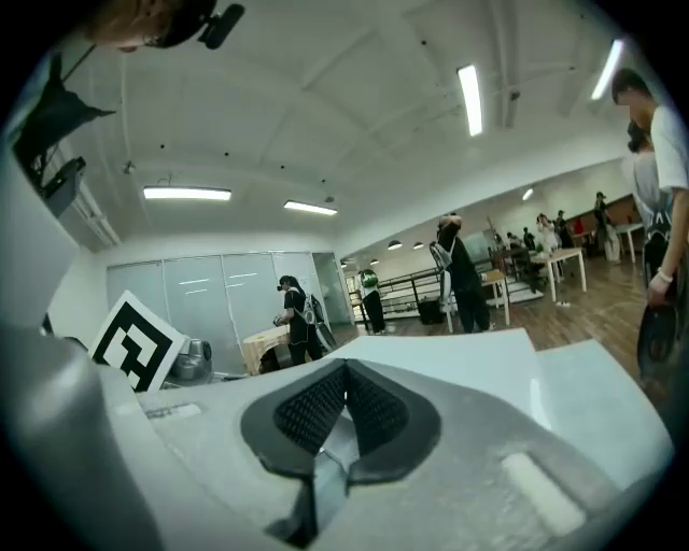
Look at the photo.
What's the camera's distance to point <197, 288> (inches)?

Point <197, 288> sits about 91.3 inches away.

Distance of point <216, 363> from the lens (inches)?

The depth is 88.3 inches.

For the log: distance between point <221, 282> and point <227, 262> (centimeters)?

Roughly 43.5 centimeters in a straight line.

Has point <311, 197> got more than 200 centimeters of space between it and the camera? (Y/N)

Y.

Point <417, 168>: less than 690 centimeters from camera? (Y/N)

Y.

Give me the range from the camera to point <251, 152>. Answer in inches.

Point <251, 152> sits about 82.9 inches away.

